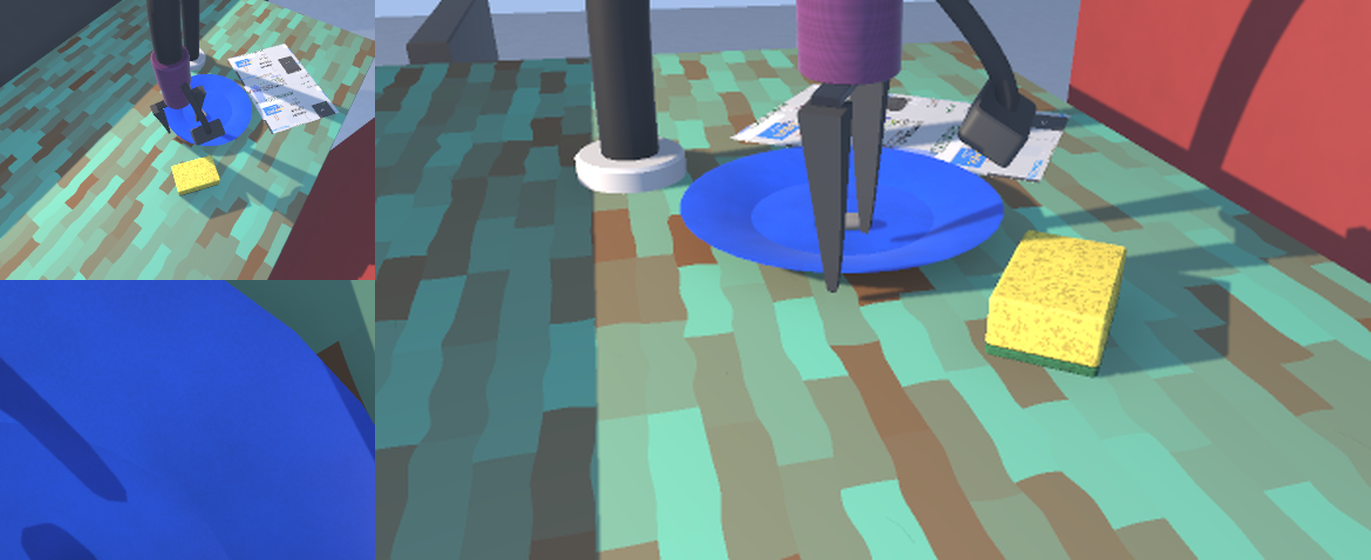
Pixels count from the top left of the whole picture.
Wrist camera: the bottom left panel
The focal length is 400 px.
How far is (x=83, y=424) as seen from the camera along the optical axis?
0.332 feet

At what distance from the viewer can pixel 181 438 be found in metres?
0.097

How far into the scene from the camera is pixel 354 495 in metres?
0.093

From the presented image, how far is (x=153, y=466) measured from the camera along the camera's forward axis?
10.6 cm

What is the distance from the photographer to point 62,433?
0.344 ft

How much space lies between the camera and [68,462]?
108mm

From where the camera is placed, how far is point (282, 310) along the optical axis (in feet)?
0.304

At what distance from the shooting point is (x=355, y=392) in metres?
0.099
